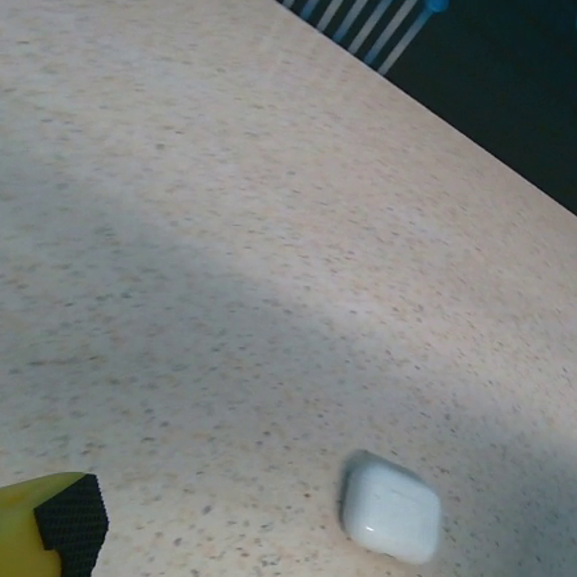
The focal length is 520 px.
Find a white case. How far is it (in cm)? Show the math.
Pixel: (390, 507)
Edge pixels: (370, 550), (407, 469)
Size in pixels = √((407 - 370)² + (550 - 469)²) = 89 px
Physical size ≈ 4.8 cm
Distance from the camera = focal length · physical size / size in pixels = 520 · 4.8 / 89 = 28.0 cm
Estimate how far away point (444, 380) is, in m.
0.372
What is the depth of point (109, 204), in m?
0.283
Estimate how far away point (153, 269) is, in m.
0.280
